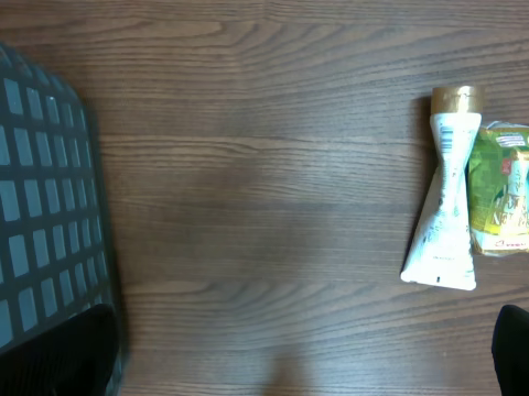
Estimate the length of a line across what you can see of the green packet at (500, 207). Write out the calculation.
Real size ≈ 13.3 cm
Edge pixels: (498, 255), (505, 124)
Size in pixels = sqrt((505 - 498)^2 + (255 - 124)^2) = 131 px
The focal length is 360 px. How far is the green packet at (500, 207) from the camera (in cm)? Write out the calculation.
Distance = focal length * real size / size in pixels = 360 * 13.3 / 131 = 36.5 cm
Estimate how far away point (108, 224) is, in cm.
39.9
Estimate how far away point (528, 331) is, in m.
0.078
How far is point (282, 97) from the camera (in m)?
0.392
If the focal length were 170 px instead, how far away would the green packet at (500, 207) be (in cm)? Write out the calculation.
Distance = focal length * real size / size in pixels = 170 * 13.3 / 131 = 17.3 cm
